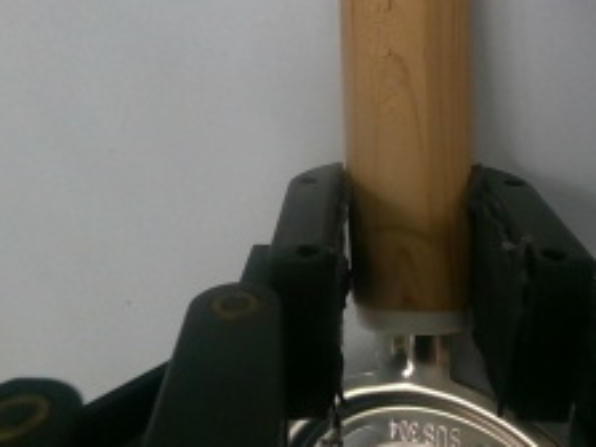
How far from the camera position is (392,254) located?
0.295ft

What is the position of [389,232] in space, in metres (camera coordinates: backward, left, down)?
(-0.090, -0.014, 0.001)

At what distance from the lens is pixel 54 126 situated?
144mm

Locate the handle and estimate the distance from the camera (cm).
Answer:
[405, 97], 8.6 cm

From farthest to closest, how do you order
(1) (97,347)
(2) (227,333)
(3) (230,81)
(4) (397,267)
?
(1) (97,347), (3) (230,81), (4) (397,267), (2) (227,333)

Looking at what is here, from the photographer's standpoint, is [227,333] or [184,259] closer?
[227,333]

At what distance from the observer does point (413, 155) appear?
0.285 feet

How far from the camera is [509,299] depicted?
0.242 feet

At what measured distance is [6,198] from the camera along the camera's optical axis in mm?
152

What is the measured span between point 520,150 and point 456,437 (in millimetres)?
51

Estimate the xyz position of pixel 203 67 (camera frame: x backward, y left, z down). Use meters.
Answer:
(-0.127, 0.020, -0.034)

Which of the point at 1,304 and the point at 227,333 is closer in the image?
the point at 227,333

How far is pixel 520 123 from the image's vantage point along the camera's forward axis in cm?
10.3

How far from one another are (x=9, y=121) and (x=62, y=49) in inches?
0.94

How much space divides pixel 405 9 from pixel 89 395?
11.8 cm

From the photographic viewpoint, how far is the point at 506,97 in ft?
0.338

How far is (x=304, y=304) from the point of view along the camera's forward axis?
3.00 inches

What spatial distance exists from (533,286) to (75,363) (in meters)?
0.117
